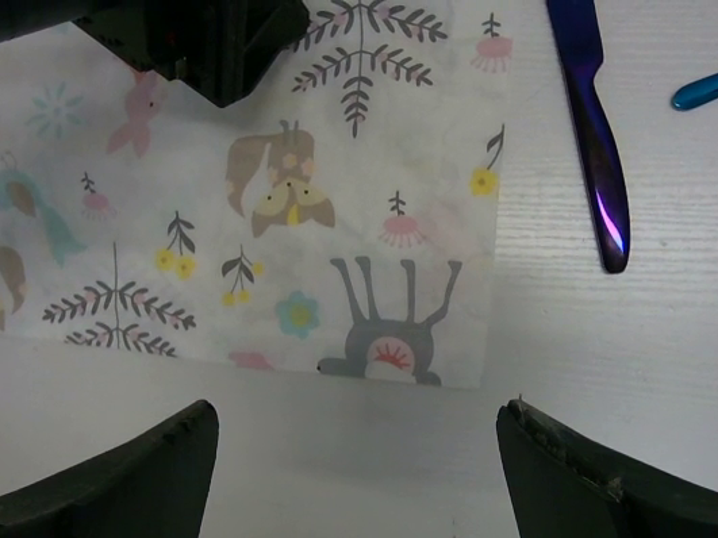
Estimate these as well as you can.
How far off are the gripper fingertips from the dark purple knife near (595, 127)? Approximately 19.4 cm
